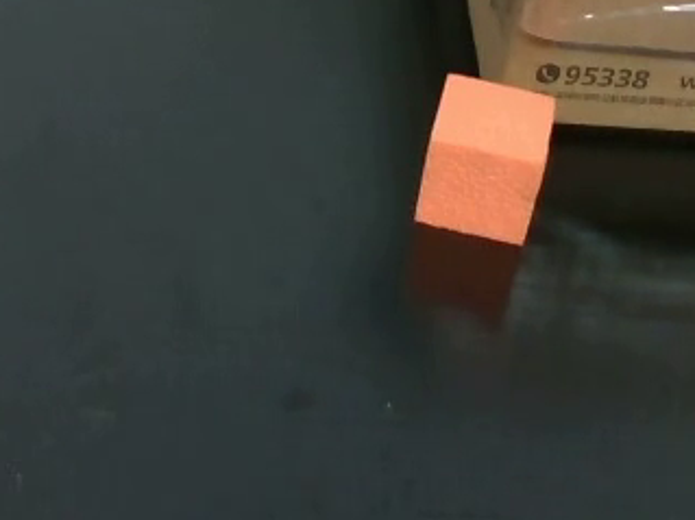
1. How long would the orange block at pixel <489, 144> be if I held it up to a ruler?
Approximately 72 mm.
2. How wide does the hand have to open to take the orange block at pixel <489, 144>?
Approximately 35 mm.
